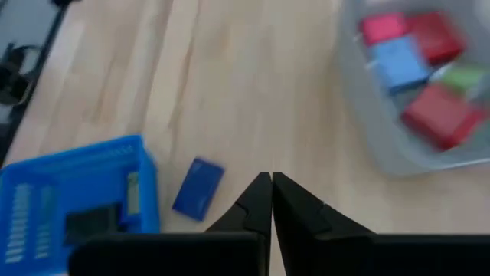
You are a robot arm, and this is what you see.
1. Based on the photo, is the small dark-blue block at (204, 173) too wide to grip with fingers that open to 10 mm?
Yep.
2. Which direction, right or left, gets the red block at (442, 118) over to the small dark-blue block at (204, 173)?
Left.
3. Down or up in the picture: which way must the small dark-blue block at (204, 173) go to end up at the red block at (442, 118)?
Up.
